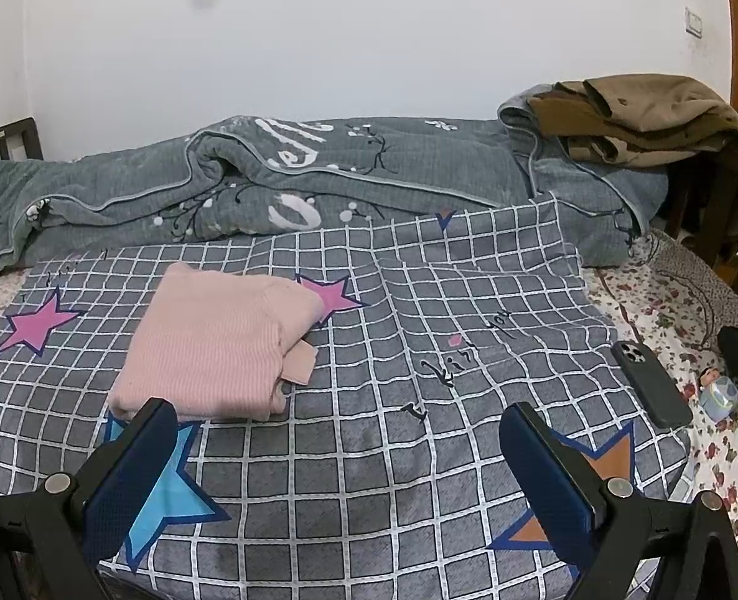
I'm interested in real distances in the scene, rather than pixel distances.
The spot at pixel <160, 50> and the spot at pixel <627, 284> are 1304 millimetres apart.
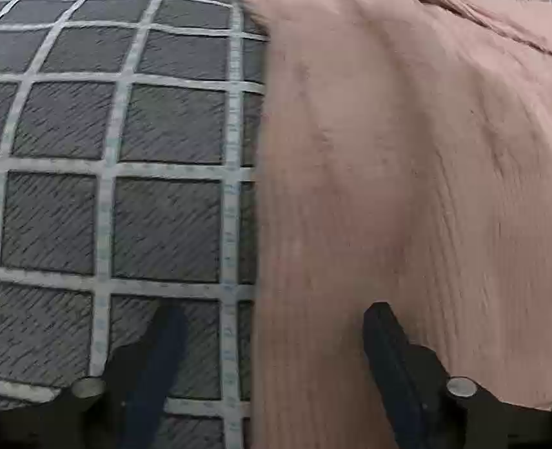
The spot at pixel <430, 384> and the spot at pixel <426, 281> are 47 millimetres apart.
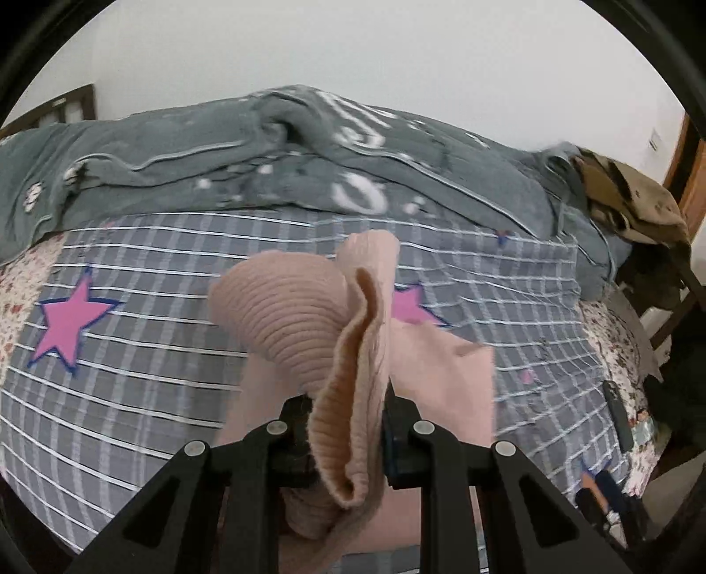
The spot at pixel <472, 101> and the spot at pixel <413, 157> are 432 millimetres apart.
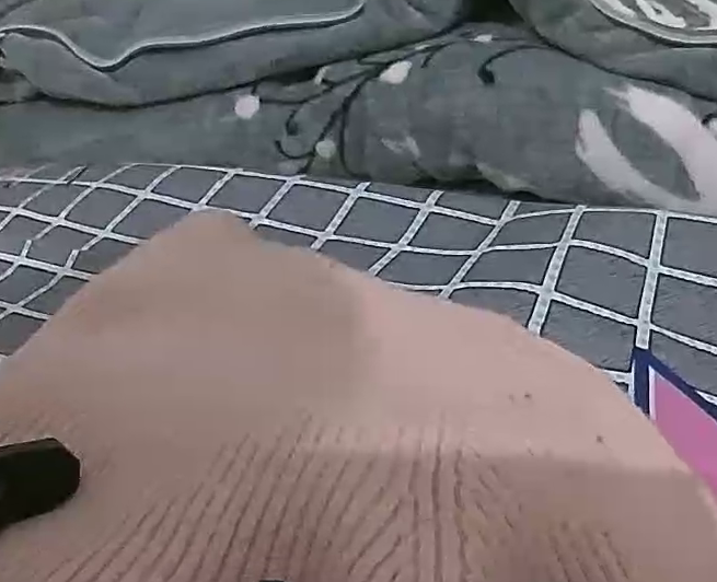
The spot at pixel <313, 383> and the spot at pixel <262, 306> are 56 millimetres apart.
